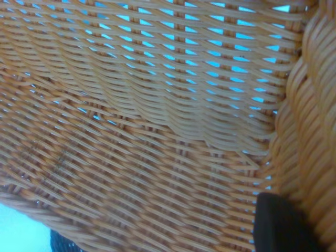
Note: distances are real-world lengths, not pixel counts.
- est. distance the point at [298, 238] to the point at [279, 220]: 1 cm
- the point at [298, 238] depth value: 9 cm
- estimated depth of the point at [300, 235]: 9 cm
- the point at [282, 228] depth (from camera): 9 cm
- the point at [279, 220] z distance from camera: 10 cm
